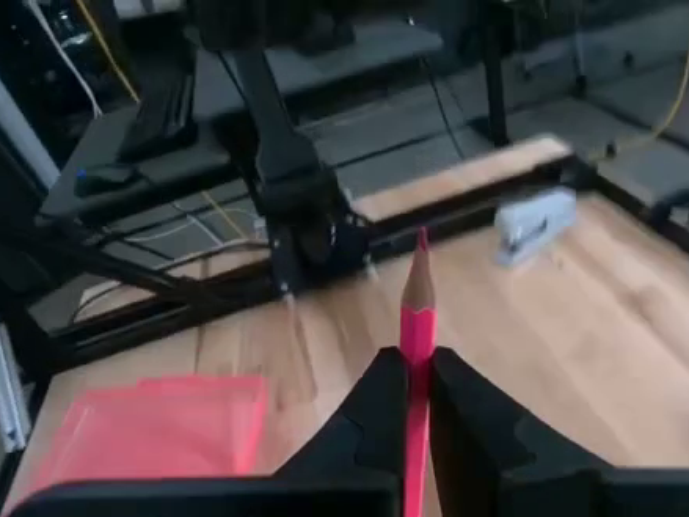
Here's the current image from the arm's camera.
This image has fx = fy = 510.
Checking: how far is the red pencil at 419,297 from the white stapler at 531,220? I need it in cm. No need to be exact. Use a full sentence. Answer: The actual distance between the red pencil at 419,297 and the white stapler at 531,220 is close to 53 centimetres.
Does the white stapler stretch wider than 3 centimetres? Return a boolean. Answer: True
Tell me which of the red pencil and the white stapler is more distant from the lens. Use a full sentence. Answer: Of the pair the red pencil and the white stapler, the one farther out is the white stapler.
